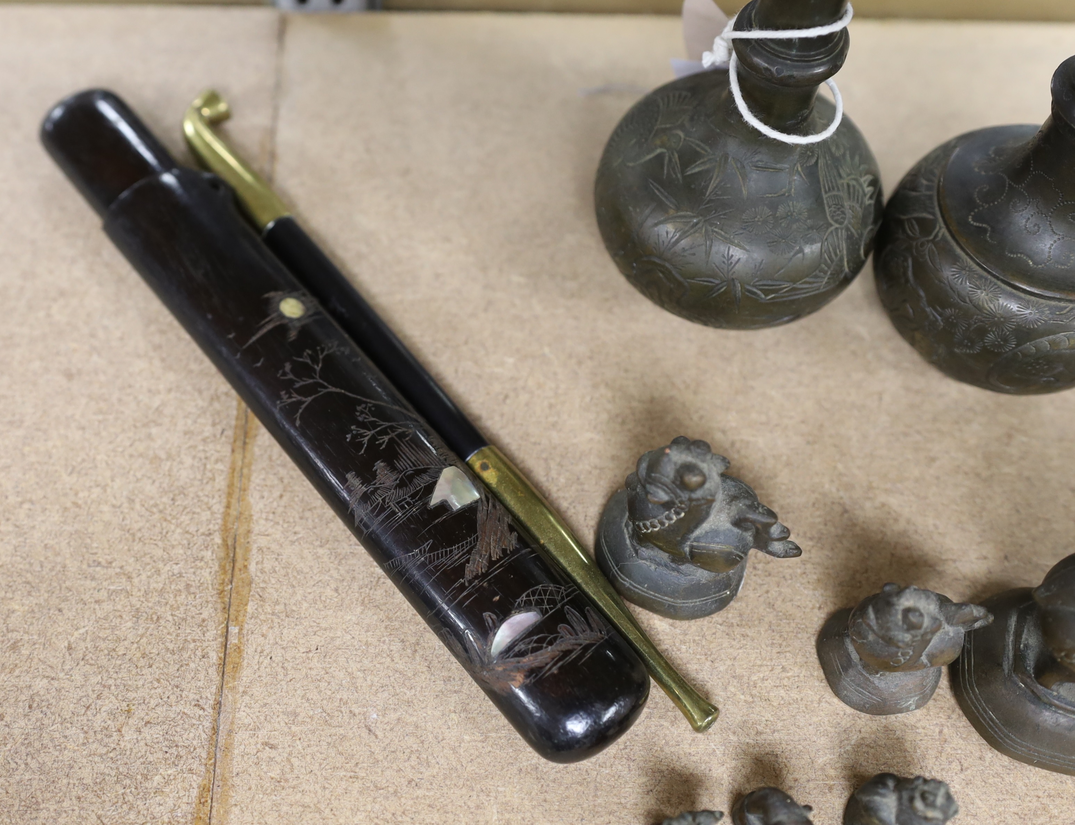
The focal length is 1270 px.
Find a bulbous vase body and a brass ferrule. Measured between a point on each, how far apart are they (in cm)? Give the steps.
Bulbous vase body: at (734, 207), depth ~ 30.6 cm
Brass ferrule: at (229, 159), depth ~ 36.8 cm
Difference in the image plane ~ 13.9 cm
Depth difference = 36.8 - 30.6 = 6.2 cm
Distance = sqrt(difference in the image plane**2 + depth difference**2) = sqrt(13.9**2 + 6.2**2) = 15.2 cm
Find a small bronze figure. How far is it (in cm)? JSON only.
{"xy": [685, 533], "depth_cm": 28.6}
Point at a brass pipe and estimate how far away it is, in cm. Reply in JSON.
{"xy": [484, 456], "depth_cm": 32.2}
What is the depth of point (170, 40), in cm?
41.1
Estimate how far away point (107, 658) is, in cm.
31.0
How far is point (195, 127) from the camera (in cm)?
37.5
